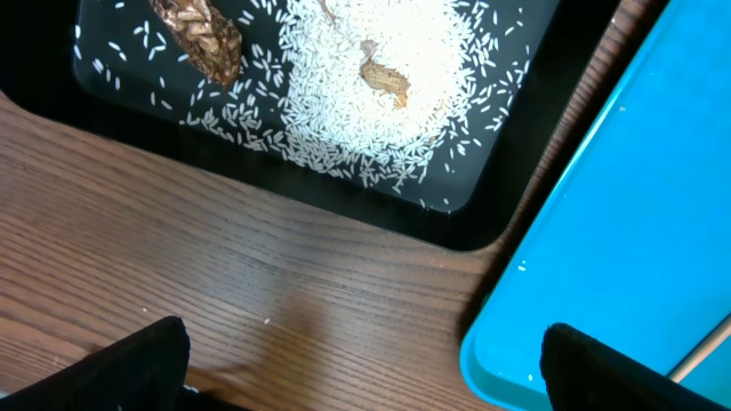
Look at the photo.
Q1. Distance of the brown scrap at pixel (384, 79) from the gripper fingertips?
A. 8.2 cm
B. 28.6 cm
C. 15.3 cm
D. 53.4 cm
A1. C. 15.3 cm

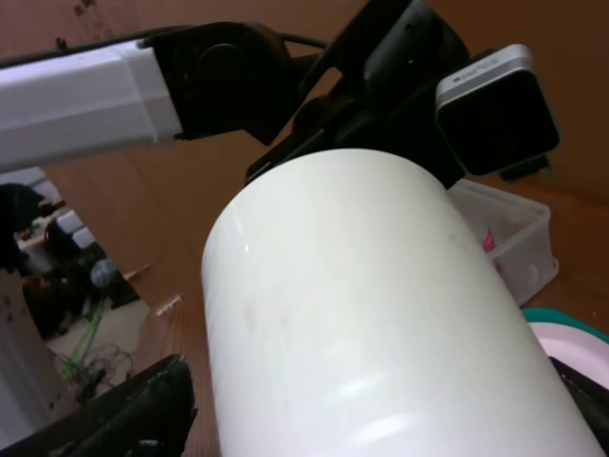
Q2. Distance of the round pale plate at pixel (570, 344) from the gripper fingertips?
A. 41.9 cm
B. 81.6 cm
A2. A. 41.9 cm

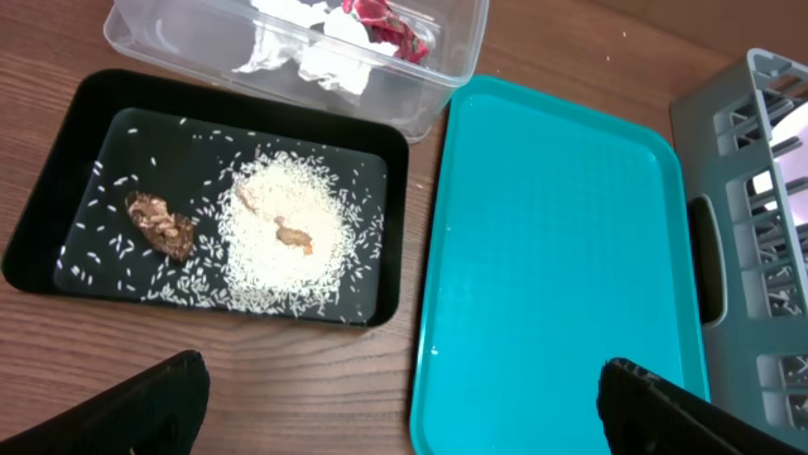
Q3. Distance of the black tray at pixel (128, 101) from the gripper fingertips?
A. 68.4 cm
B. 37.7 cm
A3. B. 37.7 cm

